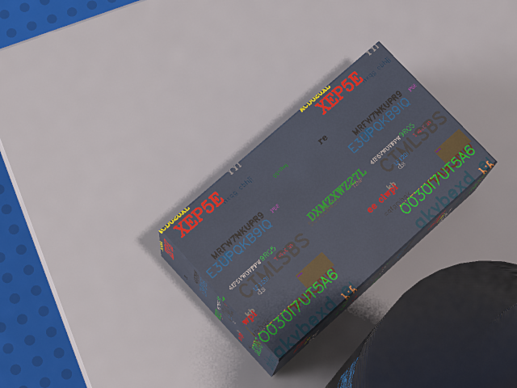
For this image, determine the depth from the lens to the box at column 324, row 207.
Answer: About 53.9 centimetres.
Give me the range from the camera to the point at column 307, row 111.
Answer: About 54.9 centimetres.
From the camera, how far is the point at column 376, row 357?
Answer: About 38.2 centimetres.
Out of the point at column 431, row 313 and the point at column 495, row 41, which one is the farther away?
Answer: The point at column 495, row 41.
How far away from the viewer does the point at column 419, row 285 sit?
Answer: About 38.9 centimetres.
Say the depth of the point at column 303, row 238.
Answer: About 53.5 centimetres.
